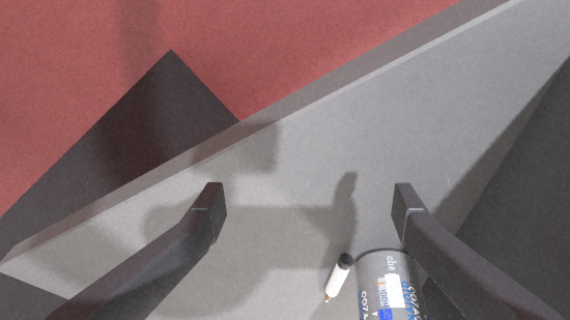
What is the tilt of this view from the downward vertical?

43 deg

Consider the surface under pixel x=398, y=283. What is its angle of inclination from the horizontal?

90 deg

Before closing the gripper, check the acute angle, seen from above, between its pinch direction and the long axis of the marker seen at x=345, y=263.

80 deg

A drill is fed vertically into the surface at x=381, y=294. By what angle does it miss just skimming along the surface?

0 deg

